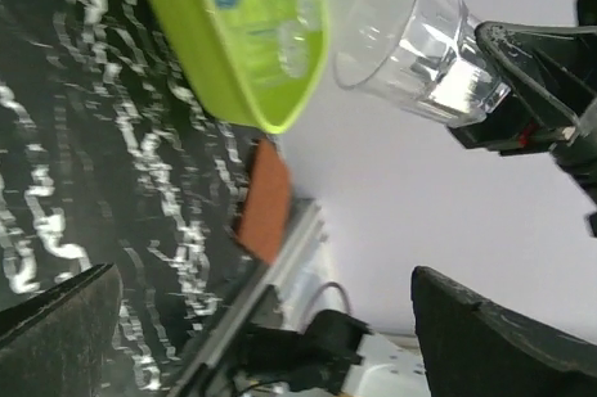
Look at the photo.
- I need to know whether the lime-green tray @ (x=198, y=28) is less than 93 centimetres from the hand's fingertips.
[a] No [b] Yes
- [b]
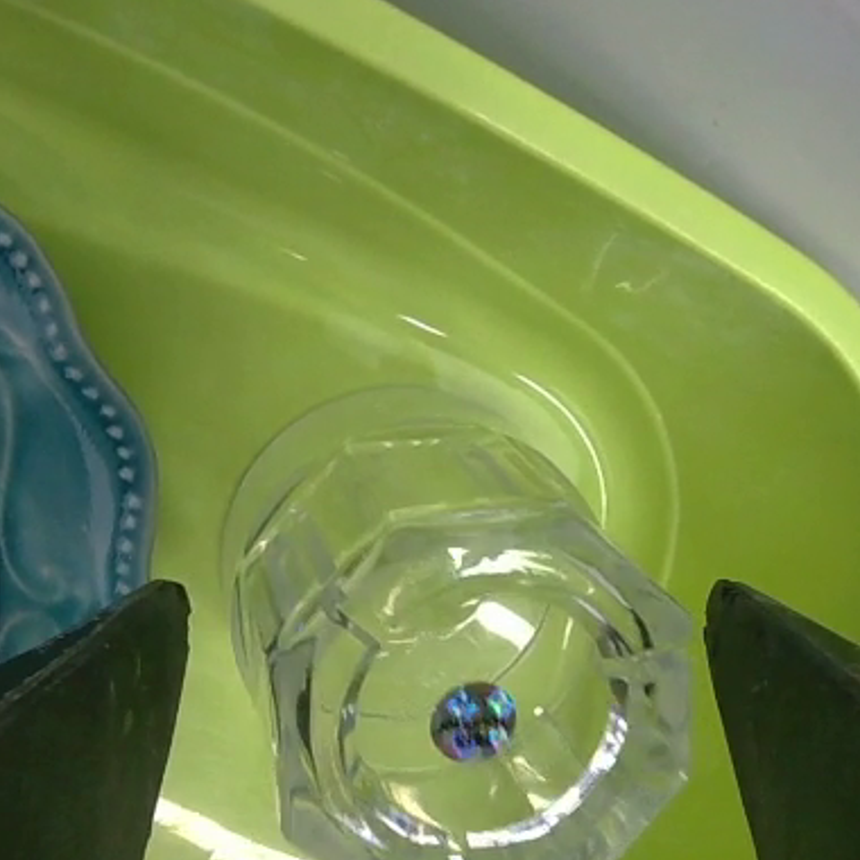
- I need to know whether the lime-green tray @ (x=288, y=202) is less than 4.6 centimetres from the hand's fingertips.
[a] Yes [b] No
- [b]
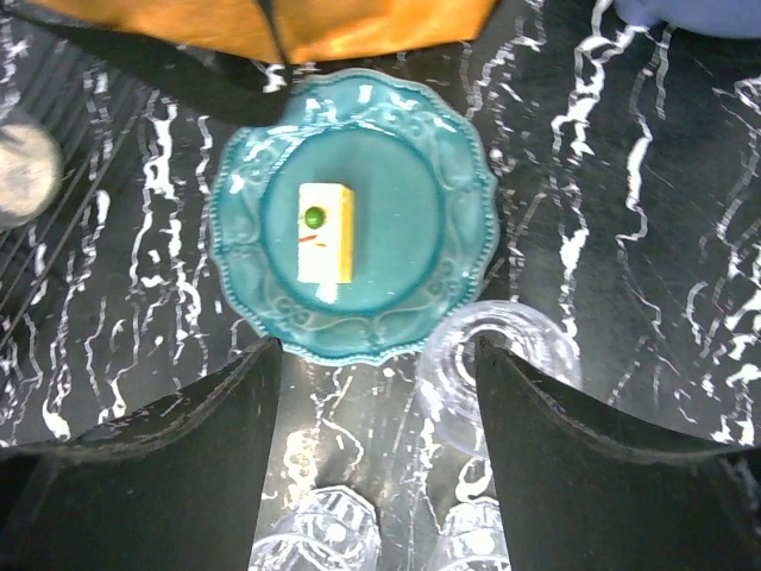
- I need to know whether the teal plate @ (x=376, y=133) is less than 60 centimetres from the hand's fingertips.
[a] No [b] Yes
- [b]
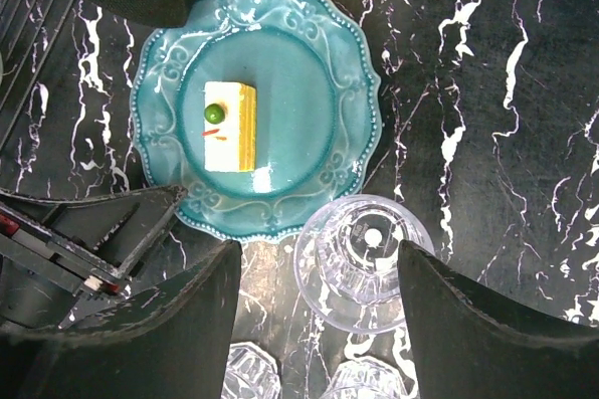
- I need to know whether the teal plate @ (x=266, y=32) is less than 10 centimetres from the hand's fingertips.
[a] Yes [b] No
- [b]
